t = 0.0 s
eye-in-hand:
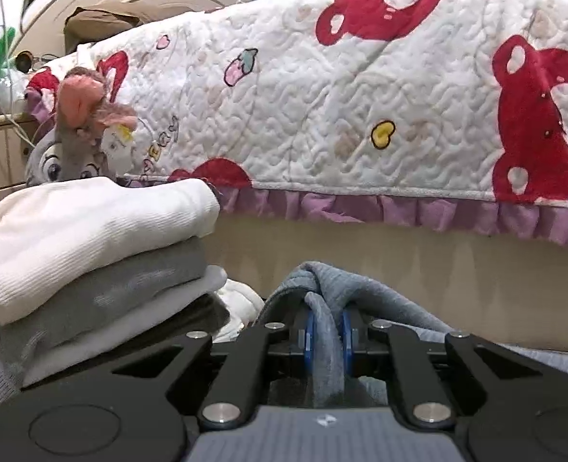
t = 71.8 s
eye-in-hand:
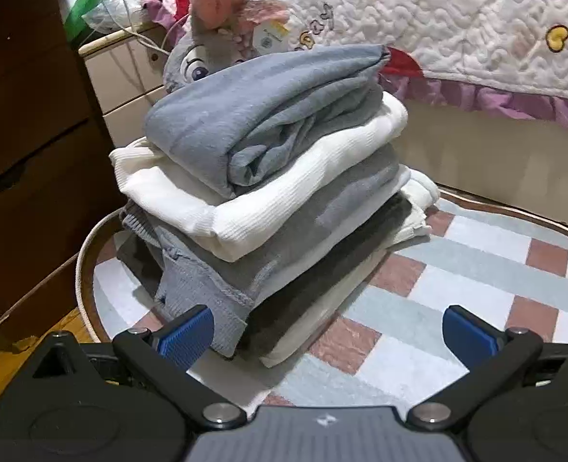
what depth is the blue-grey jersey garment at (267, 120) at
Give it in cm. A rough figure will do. 29
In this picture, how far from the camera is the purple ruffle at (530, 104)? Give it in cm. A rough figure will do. 40
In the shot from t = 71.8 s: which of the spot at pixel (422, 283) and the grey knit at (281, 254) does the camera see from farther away spot at pixel (422, 283)
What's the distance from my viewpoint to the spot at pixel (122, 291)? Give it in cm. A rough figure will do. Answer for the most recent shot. 52
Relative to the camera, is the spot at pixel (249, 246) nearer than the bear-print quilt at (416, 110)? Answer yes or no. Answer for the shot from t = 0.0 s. No.
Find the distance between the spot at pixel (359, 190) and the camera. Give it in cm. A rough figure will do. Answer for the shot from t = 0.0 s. 49
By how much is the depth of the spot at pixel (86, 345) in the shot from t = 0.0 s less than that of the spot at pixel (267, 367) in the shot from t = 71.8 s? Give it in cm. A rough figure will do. 6
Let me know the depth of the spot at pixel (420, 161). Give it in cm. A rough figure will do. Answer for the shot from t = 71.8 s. 65
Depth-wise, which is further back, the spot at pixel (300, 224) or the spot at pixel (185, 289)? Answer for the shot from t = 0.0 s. spot at pixel (300, 224)
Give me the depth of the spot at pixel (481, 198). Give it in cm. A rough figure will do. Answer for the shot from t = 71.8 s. 56
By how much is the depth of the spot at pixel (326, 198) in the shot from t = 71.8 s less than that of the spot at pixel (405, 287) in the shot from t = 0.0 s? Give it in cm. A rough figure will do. 19
